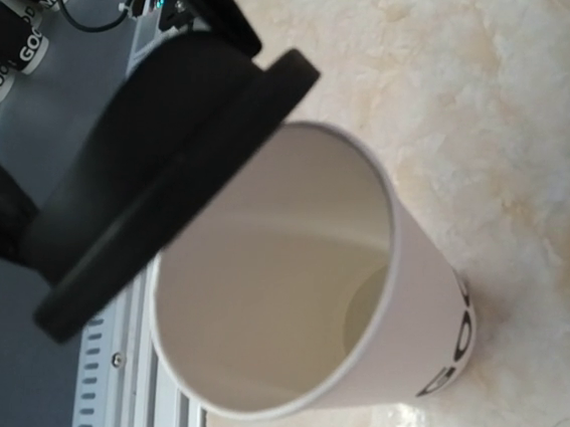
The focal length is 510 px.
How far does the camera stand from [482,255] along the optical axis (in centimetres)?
21.5

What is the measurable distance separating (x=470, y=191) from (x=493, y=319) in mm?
61

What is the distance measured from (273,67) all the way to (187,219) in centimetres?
3.3

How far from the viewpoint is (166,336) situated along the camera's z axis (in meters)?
0.152

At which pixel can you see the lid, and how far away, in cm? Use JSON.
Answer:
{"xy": [164, 163], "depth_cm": 8.5}

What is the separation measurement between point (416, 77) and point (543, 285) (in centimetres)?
13.3

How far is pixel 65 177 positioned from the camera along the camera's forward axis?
8.5cm

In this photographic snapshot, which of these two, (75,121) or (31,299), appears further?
(75,121)

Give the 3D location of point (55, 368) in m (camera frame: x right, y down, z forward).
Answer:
(-0.181, 0.122, 0.374)

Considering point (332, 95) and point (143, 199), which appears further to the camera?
point (332, 95)

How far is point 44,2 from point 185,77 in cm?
77.0

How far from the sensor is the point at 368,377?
0.121 meters

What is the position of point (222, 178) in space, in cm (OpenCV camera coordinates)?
(-1.0, -0.6, 8.0)

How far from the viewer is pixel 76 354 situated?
1.192 feet

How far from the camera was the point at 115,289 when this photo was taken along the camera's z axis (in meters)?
0.081

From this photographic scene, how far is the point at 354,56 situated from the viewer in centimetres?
30.5

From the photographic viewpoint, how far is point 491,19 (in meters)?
0.255

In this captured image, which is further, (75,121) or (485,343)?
(75,121)
